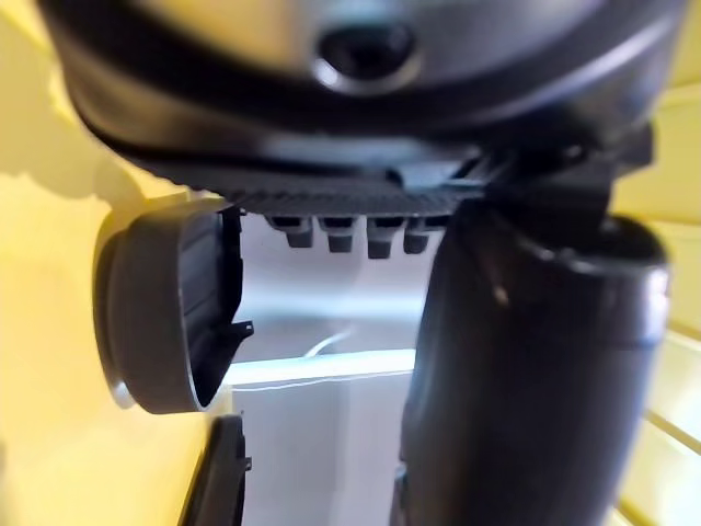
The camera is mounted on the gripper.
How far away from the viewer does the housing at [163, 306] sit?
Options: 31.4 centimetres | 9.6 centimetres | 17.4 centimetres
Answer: 17.4 centimetres
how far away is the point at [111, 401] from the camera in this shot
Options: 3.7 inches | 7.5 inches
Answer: 7.5 inches
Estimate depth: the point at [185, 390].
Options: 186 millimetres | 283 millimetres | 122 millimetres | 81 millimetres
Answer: 186 millimetres
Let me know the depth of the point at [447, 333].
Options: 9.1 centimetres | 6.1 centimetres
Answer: 6.1 centimetres
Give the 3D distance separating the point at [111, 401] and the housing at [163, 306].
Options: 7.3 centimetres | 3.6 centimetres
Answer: 7.3 centimetres
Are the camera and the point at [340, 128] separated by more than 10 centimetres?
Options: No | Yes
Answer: No
